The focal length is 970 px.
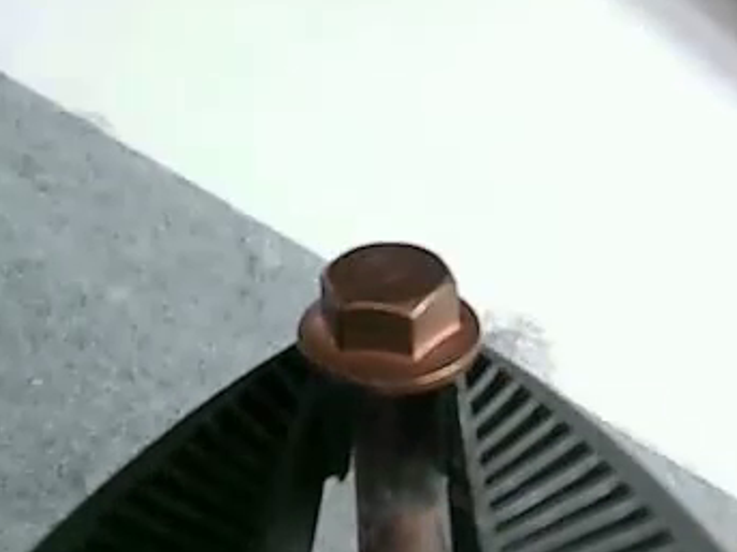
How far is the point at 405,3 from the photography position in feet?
1.441

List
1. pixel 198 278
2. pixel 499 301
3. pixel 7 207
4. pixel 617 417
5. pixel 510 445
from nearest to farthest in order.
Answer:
pixel 510 445, pixel 7 207, pixel 198 278, pixel 499 301, pixel 617 417

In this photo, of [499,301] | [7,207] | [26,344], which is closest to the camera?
[26,344]

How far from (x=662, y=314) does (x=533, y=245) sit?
0.099 m

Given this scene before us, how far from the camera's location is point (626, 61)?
0.469 m

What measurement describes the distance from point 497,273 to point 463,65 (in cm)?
12.7

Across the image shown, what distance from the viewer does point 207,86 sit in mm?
452

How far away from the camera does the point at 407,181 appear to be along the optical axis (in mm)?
493

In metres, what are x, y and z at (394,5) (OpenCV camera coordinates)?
(0.012, -0.125, 0.439)

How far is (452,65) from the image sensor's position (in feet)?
1.508

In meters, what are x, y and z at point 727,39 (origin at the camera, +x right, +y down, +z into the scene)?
(0.177, -0.117, 0.469)

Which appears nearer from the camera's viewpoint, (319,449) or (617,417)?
(319,449)

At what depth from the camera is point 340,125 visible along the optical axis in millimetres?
471

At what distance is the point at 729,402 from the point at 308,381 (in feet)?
1.817

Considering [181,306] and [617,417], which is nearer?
[181,306]

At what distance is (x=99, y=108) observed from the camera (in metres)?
0.451

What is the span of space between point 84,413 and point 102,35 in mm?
194

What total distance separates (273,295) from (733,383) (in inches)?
12.50

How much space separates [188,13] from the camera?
1.414ft

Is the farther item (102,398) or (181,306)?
(181,306)

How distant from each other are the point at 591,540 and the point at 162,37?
386 millimetres

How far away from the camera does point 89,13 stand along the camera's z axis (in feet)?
1.399

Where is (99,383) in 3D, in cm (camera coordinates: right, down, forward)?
(-9.0, 3.6, 33.1)
